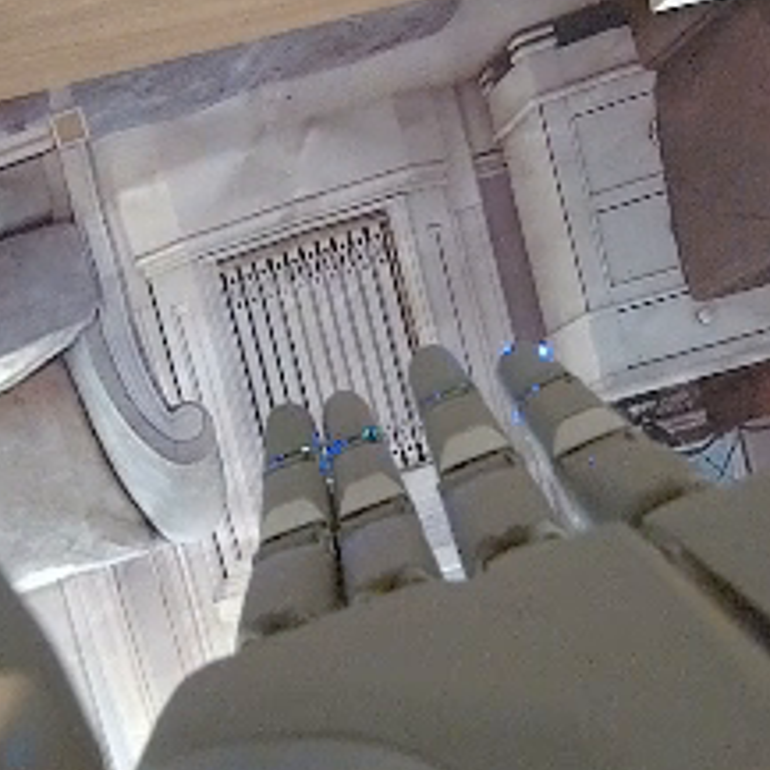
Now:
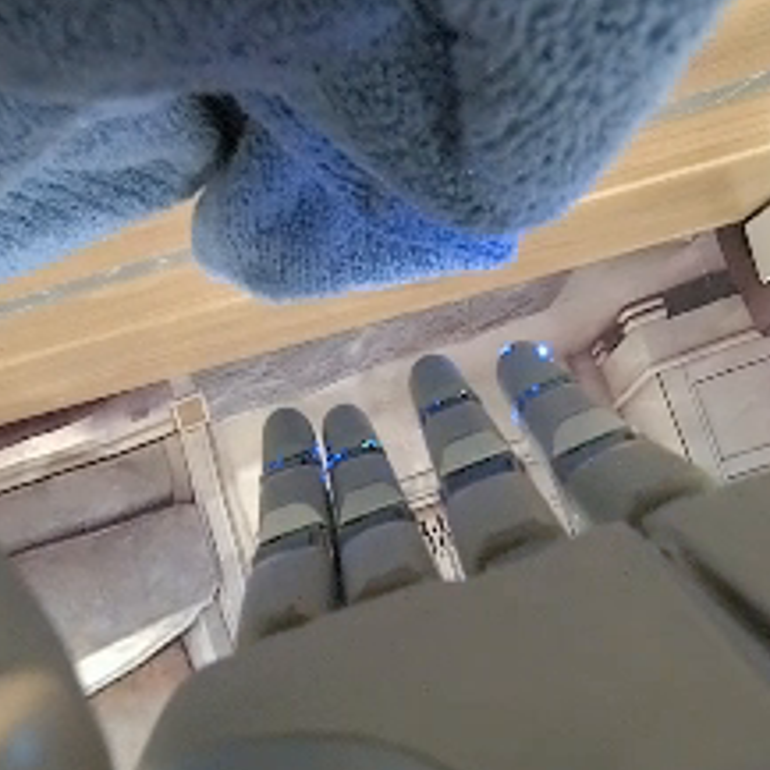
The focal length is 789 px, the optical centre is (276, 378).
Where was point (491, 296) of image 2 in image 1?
[385, 15]
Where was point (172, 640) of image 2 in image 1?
[54, 356]
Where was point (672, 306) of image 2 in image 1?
[561, 35]
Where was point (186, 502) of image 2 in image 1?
[65, 220]
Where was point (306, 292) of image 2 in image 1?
out of view
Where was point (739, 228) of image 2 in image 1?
out of view
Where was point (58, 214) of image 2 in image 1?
out of view
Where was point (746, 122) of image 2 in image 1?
out of view
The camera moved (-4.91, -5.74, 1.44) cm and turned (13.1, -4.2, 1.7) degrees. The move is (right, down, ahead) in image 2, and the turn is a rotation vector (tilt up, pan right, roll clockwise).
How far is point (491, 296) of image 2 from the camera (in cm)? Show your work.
Match in image 1: (385, 15)
Lens distortion: small, but non-square pixels can throw off triangulation
Depth by eye ≈ 63.7 cm
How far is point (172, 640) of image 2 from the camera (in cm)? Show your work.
Match in image 1: (54, 356)
Lens distortion: small, but non-square pixels can throw off triangulation
Depth by eye ≈ 63.1 cm
